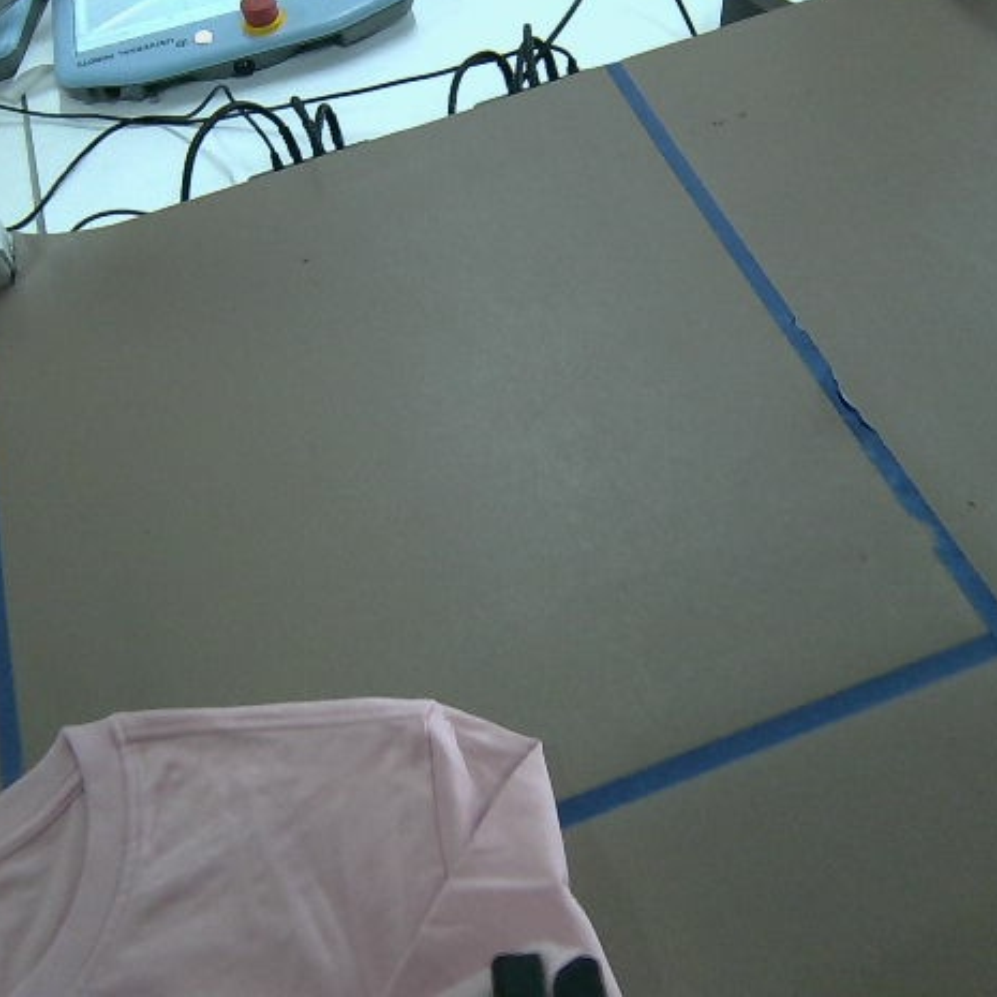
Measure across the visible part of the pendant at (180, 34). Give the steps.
Actual size: about 26.9 cm
Endpoints: (52, 34), (374, 34)
Size in the image = 374 - 52 = 322 px
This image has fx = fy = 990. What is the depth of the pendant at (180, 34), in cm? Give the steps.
Distance = focal length * actual size / size in the image = 990 * 26.9 / 322 = 82.7 cm
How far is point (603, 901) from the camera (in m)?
0.357
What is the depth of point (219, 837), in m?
0.386
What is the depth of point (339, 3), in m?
0.799
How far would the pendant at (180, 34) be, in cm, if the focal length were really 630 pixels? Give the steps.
Distance = focal length * actual size / size in the image = 630 * 26.9 / 322 = 52.6 cm
